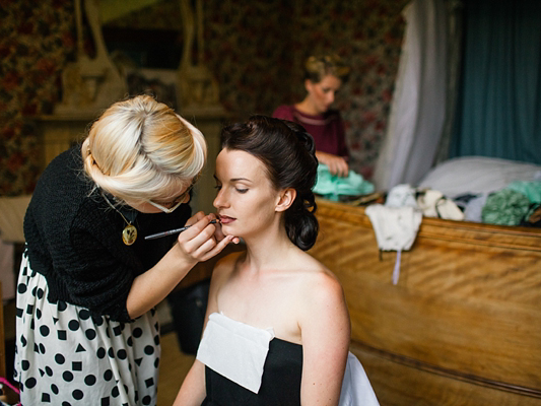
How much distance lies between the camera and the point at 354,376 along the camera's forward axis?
1.43 metres

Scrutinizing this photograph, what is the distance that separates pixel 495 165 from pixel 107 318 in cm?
321

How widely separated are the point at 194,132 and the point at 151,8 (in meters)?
3.33

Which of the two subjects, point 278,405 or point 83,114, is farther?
point 83,114

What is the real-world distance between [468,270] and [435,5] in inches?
93.6

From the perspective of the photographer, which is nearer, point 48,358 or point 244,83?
point 48,358

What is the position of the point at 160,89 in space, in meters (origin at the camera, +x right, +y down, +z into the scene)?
(-0.92, -0.95, 4.17)

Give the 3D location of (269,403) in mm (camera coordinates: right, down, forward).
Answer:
(-3, 550, 1367)

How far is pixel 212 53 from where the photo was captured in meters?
4.71

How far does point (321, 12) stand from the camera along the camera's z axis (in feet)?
17.1

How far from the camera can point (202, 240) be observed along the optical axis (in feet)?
4.06

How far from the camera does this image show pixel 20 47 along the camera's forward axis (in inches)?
135

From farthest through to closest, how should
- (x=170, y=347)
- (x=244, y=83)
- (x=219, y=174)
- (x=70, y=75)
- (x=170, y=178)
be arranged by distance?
1. (x=244, y=83)
2. (x=70, y=75)
3. (x=170, y=347)
4. (x=219, y=174)
5. (x=170, y=178)

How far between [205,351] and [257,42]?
13.9 feet

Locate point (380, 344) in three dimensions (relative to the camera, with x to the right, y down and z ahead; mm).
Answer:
(580, 750, 2653)

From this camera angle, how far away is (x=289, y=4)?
213 inches

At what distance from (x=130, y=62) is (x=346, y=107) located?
7.24 ft

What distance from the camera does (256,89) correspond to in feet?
17.1

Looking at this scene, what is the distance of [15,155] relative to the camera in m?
3.52

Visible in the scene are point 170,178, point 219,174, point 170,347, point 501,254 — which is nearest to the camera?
point 170,178

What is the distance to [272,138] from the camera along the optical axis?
1351 millimetres

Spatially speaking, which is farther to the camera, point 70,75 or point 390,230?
point 70,75

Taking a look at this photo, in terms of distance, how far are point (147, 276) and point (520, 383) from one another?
73.5 inches
